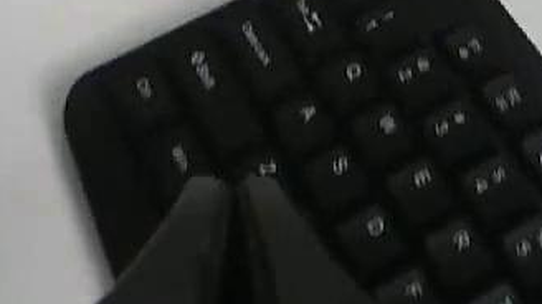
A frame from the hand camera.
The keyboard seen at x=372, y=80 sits 14 centimetres from the gripper's fingertips.
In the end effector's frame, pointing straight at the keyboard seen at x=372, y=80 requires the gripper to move down.
